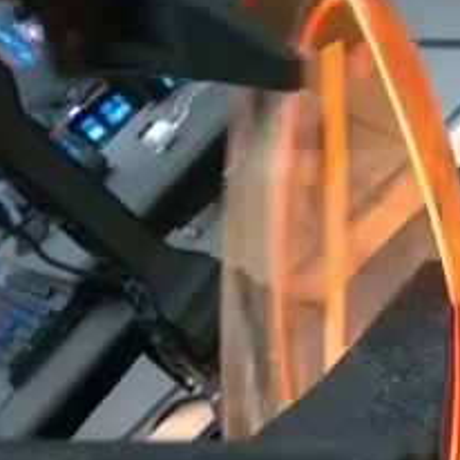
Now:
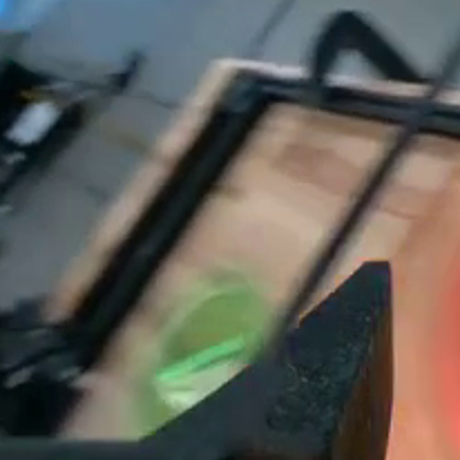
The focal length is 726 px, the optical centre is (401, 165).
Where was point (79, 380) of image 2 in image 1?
hidden
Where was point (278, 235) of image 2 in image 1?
out of view
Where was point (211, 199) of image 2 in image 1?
out of view
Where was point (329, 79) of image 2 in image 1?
out of view
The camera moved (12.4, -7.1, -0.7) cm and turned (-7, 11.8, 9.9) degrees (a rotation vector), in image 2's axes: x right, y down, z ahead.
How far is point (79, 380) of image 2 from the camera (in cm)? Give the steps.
Same point in image 1: hidden, so can't triangulate
Depth by eye ≈ 63.6 cm
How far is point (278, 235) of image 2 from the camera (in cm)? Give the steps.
Same point in image 1: out of view, so can't triangulate
Depth by eye ≈ 59.1 cm
